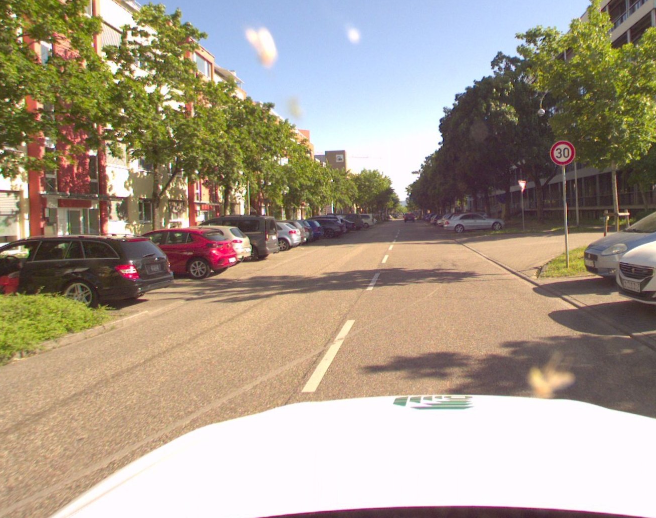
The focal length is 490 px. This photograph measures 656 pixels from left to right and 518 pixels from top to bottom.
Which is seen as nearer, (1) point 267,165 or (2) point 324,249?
(2) point 324,249

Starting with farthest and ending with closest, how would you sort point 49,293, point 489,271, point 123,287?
point 489,271 → point 123,287 → point 49,293

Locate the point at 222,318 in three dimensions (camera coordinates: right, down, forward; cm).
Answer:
(-162, 94, 870)

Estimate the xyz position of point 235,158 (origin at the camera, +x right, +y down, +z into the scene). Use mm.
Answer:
(-5491, -6341, 32223)

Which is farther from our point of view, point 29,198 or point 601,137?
point 29,198

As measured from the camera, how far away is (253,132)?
3282cm

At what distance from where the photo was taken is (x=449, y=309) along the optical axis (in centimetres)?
770

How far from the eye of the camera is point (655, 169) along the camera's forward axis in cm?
2385

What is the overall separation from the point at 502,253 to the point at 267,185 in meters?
32.7

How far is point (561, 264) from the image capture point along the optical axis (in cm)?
1129

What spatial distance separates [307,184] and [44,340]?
150 ft

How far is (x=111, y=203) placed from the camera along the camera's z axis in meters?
31.6

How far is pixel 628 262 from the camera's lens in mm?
6497

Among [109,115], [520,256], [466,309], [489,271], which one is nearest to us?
[466,309]

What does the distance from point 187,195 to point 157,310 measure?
32125 millimetres

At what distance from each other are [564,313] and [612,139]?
7.37m

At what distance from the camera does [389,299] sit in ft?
29.9

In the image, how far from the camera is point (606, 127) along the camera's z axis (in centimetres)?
1138

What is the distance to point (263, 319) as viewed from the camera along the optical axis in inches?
324

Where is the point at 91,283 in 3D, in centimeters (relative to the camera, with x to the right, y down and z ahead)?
(-418, 38, 1014)

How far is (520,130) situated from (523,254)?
54.6 feet

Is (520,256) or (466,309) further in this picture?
(520,256)

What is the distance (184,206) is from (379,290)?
33.1 m
